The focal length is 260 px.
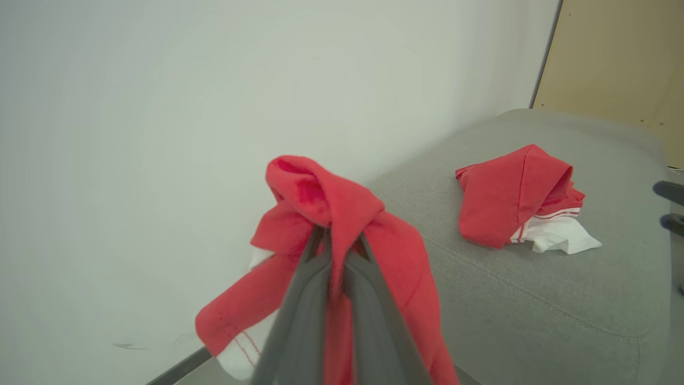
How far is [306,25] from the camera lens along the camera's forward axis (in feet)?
1.502

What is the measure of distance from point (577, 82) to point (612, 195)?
1172 millimetres

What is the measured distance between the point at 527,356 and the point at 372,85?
23.04 inches

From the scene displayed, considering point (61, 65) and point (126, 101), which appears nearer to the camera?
point (61, 65)

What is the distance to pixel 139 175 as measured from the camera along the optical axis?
0.382m

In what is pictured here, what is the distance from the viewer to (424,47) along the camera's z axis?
693mm

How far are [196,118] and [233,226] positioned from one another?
22.7 cm

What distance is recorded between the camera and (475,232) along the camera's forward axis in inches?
15.79

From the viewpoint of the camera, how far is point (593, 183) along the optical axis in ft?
1.688

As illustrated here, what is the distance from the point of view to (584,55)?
1201 millimetres

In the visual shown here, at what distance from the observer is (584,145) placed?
679 mm

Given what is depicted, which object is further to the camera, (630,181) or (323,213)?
(630,181)

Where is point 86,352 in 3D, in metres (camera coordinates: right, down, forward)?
(-0.452, 0.294, 0.418)

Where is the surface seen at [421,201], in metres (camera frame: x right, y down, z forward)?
(0.153, 0.033, 0.514)

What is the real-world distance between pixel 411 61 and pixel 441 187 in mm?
361

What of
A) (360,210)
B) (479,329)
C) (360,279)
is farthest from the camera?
(479,329)

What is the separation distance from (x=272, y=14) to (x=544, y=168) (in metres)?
0.475

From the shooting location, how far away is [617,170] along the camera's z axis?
55.8cm

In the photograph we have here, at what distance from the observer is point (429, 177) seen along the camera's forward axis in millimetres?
587

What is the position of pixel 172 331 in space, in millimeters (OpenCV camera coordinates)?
(-355, 304, 522)

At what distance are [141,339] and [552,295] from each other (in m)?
0.706

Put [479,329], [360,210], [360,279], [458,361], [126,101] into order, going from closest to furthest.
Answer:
[360,279] → [360,210] → [126,101] → [479,329] → [458,361]
